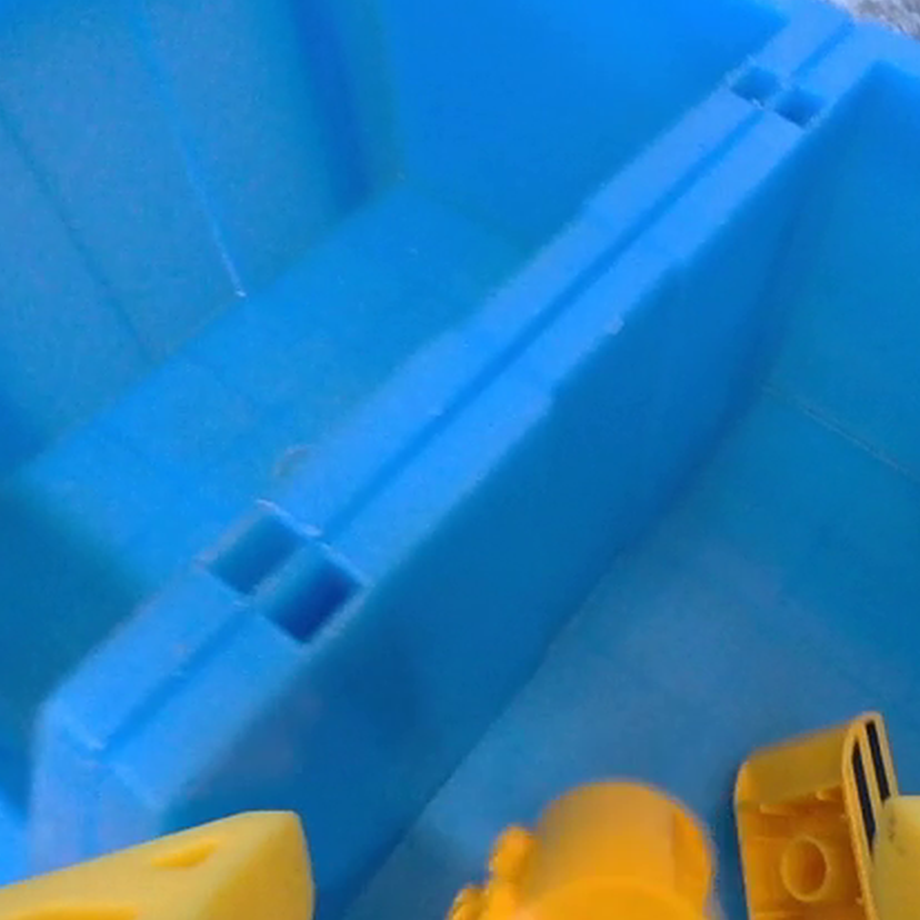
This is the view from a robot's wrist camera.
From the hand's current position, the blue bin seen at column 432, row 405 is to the left.
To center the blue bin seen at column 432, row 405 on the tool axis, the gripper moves 0.02 meters left and 0.03 meters up.
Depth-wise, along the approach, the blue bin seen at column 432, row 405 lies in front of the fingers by 0.06 meters.
